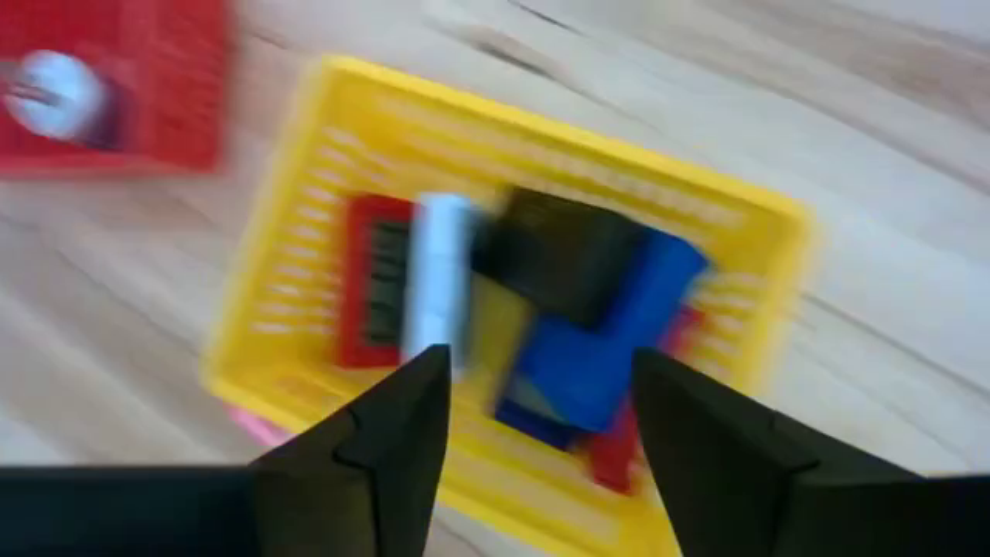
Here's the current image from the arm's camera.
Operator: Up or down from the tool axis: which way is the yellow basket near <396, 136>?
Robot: Up
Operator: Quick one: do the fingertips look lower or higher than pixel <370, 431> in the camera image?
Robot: Higher
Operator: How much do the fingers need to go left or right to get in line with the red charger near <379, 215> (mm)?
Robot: Left 51 mm
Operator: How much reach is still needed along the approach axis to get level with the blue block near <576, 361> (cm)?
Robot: 4.0 cm
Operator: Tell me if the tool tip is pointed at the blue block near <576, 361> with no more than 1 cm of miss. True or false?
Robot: False
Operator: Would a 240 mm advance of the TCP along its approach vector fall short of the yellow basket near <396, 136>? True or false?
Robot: False
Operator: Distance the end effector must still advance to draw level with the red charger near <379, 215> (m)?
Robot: 0.074 m
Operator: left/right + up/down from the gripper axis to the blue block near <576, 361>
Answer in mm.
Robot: Right 14 mm, down 22 mm
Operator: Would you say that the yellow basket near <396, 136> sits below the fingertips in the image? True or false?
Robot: False
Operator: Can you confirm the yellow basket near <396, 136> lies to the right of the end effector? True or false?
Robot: False
